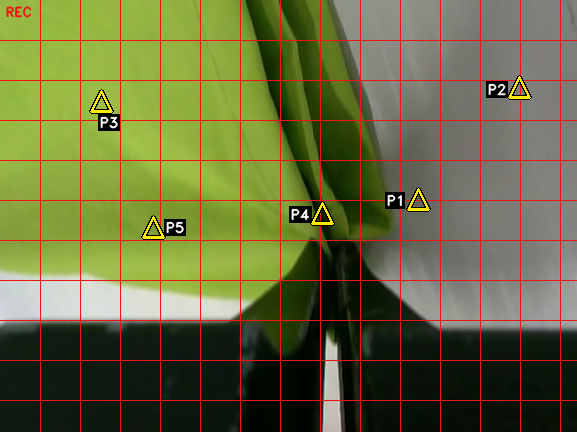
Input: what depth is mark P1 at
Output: Somewhere near 0.150 metres.
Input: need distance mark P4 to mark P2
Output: About 0.067 metres apart.
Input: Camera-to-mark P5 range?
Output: I'd say 0.220 metres.
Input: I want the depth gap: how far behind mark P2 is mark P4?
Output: Roughly 0.038 metres.
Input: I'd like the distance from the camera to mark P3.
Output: Its depth is about 0.210 metres.
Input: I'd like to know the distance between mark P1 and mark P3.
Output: About 0.139 metres, straight-line.
